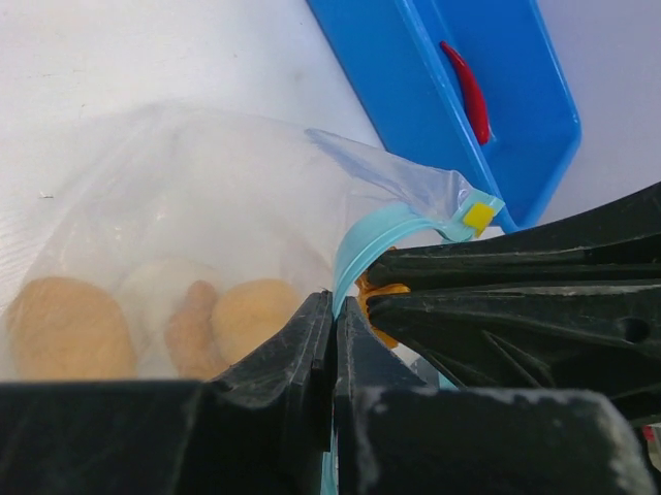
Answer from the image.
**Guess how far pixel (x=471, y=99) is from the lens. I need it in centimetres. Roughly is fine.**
65 cm

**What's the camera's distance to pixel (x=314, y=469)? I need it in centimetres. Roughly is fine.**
10 cm

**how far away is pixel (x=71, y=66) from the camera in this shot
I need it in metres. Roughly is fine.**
0.33 m

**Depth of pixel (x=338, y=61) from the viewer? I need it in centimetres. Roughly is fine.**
51 cm

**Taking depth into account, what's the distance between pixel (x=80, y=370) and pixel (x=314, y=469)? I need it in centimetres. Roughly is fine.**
25 cm

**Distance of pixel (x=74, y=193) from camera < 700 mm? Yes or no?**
yes

